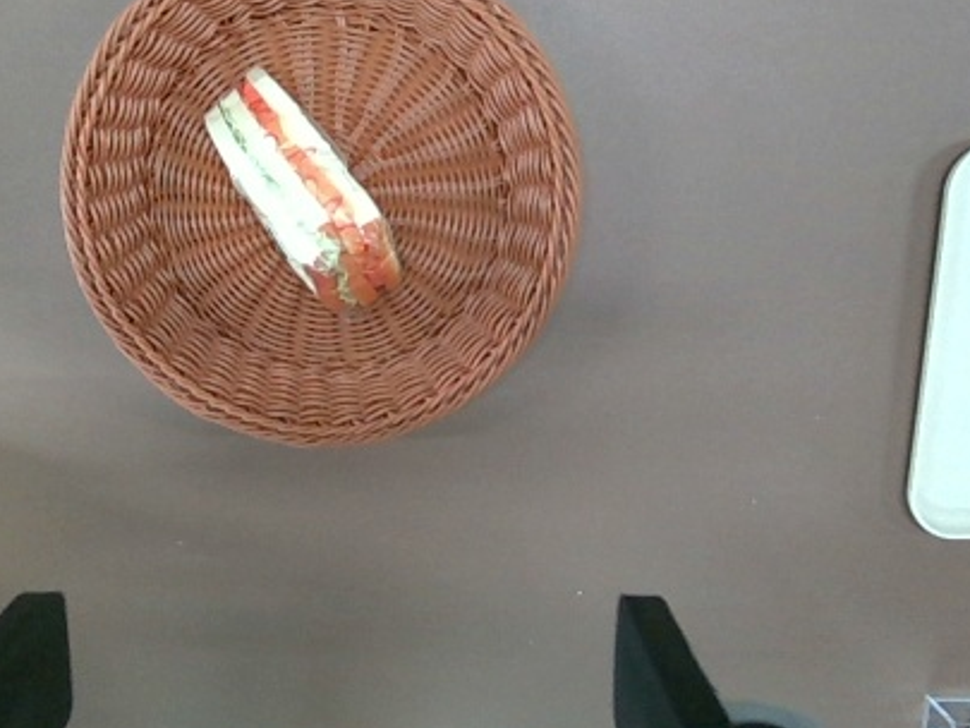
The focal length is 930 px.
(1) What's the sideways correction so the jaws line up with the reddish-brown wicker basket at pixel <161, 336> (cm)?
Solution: Left 14.0 centimeters
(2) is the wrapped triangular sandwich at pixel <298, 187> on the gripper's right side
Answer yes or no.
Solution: No
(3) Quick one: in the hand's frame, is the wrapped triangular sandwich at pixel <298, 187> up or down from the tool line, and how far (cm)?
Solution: Up 6.2 centimeters
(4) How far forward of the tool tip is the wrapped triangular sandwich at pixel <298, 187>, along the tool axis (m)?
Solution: Approximately 0.327 meters
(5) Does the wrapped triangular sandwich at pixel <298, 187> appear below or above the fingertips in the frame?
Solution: Above
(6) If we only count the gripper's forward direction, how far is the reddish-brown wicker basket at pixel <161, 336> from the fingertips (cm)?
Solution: Approximately 39.5 centimeters
